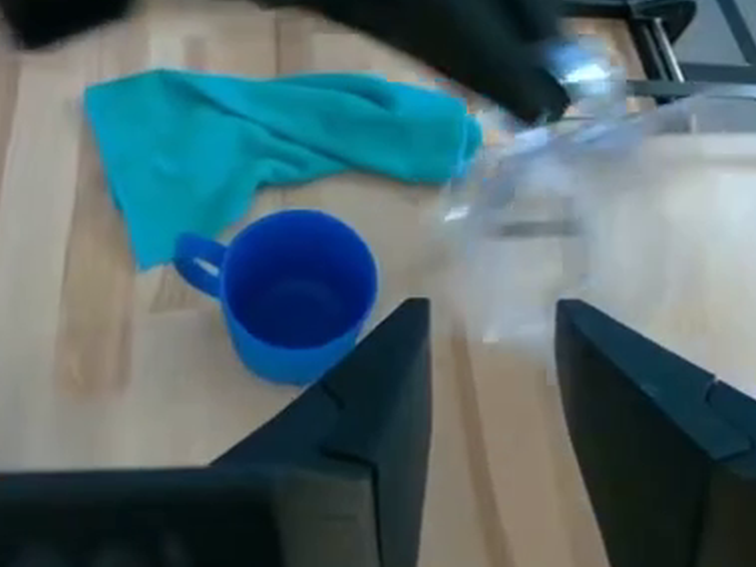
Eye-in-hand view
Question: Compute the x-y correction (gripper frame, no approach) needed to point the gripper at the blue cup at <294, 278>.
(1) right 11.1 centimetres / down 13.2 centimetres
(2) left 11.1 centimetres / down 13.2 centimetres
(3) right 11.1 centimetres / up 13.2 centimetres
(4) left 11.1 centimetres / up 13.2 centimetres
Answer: (2)

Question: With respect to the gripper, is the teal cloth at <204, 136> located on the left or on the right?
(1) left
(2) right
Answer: (1)

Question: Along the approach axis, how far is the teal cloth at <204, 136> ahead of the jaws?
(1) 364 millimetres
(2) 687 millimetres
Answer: (1)

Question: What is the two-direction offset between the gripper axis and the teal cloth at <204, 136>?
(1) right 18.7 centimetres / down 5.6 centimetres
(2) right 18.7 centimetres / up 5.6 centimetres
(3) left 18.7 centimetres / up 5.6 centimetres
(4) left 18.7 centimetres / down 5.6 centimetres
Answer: (4)

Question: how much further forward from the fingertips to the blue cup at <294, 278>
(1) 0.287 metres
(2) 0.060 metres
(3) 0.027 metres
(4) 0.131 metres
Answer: (1)

